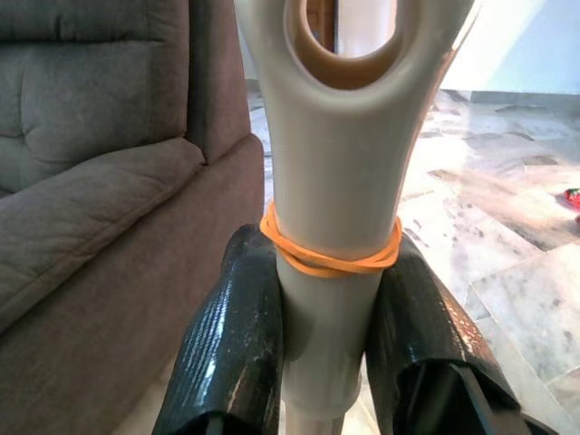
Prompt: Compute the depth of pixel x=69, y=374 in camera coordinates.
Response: roughly 524 mm

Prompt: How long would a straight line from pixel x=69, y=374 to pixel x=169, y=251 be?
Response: roughly 249 mm

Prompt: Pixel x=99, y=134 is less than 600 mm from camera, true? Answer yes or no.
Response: no

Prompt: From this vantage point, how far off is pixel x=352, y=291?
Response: roughly 65 mm

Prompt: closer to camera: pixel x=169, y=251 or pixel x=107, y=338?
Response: pixel x=107, y=338

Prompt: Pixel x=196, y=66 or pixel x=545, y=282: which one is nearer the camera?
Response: pixel x=196, y=66

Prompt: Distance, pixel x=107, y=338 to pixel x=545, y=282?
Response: roughly 1202 mm

